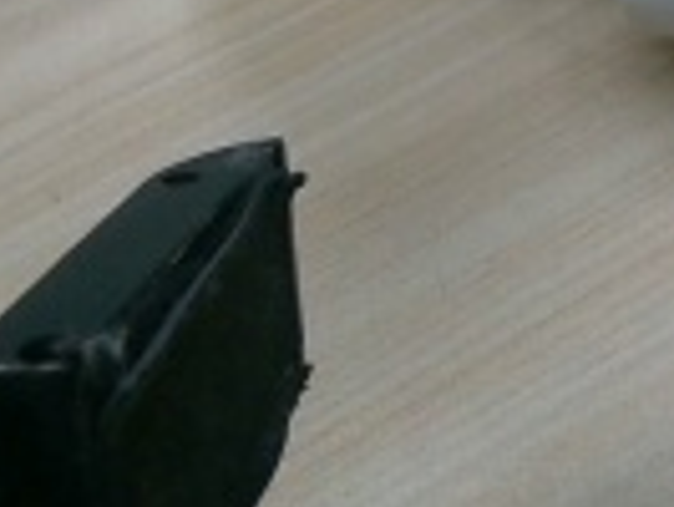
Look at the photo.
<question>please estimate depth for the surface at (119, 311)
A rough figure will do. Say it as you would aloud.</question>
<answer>Seven centimetres.</answer>
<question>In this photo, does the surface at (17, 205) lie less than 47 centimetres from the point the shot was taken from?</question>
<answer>Yes.</answer>
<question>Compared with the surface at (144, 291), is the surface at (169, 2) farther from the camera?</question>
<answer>Yes.</answer>
